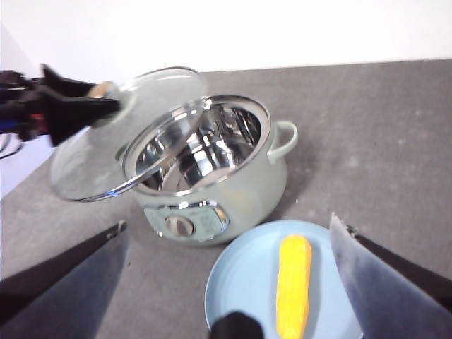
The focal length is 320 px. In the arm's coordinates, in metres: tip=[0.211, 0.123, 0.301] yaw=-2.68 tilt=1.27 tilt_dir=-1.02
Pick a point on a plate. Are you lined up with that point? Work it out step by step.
Plate: at (240, 283)
Going straight down, the gripper lands: below the image
Error right in the image ~ -0.061 m
Error up in the image ~ 0.158 m
Image right, in the arm's axes = (cos(yaw), sin(yaw)) = (cos(-2.68), sin(-2.68)) = (-0.895, -0.445)
Image up, in the arm's axes = (-sin(yaw), cos(yaw)) = (0.445, -0.895)
Move = error right * image right + error up * image up = -0.061 * (-0.895, -0.445) + 0.158 * (0.445, -0.895) = (0.125, -0.114) m
Goal = tip + move = (0.211, 0.123) + (0.125, -0.114) = (0.336, 0.009) m
Length of the move = sqrt(0.125**2 + (-0.114)**2) = 0.169 m
Lined up (within 0.02 m)? 0.169 >= 0.02, so no
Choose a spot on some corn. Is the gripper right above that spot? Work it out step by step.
Corn: at (293, 283)
Going straight down, the gripper lands: below the image
Error right in the image ~ 0.010 m
Error up in the image ~ 0.128 m
Image right, in the arm's axes = (cos(yaw), sin(yaw)) = (cos(-2.68), sin(-2.68)) = (-0.895, -0.445)
Image up, in the arm's axes = (-sin(yaw), cos(yaw)) = (0.445, -0.895)
Move = error right * image right + error up * image up = 0.010 * (-0.895, -0.445) + 0.128 * (0.445, -0.895) = (0.048, -0.119) m
Goal = tip + move = (0.211, 0.123) + (0.048, -0.119) = (0.259, 0.004) m
Length of the move = sqrt(0.048**2 + (-0.119)**2) = 0.128 m
Lined up (within 0.02 m)? 0.128 >= 0.02, so no
